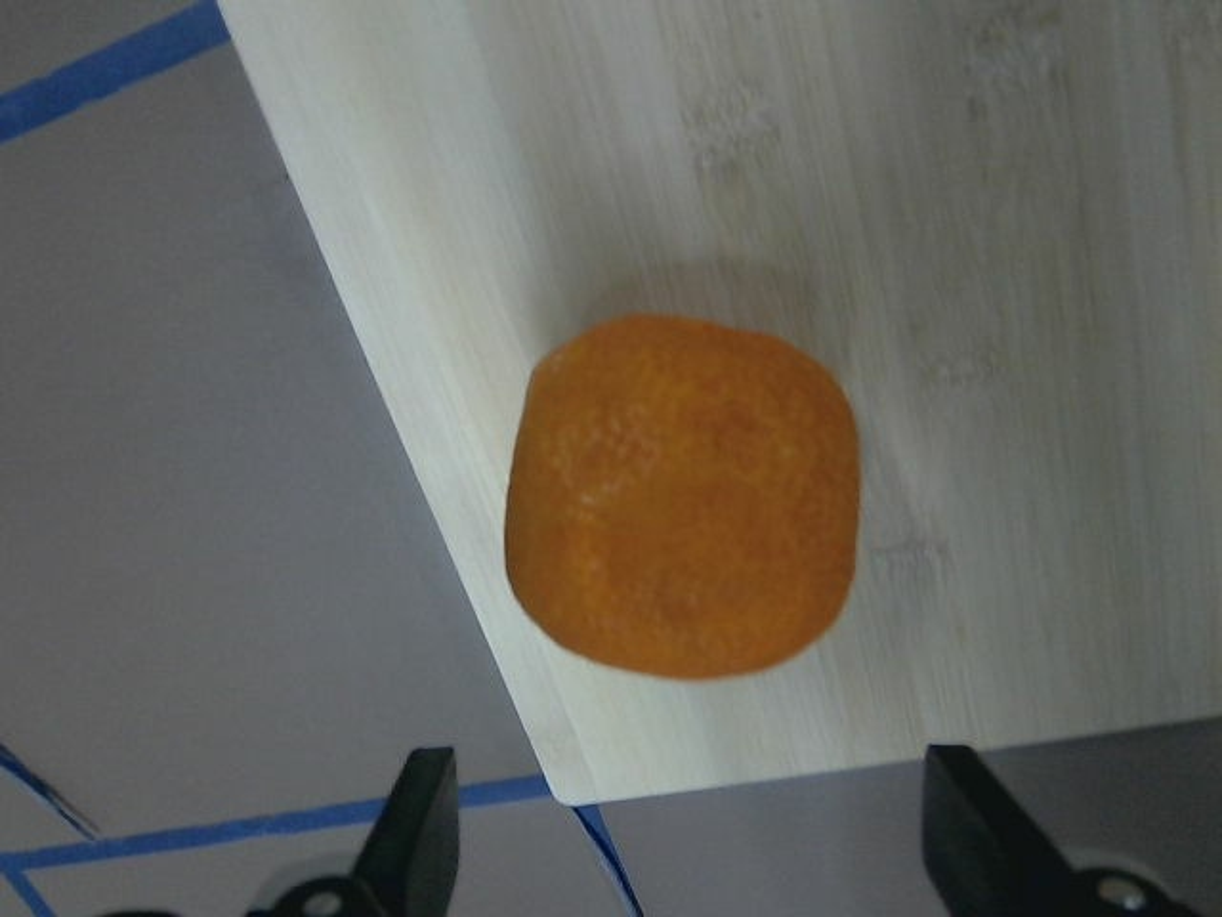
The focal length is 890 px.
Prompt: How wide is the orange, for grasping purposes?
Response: 6.6cm.

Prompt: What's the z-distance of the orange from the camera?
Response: 15.0cm.

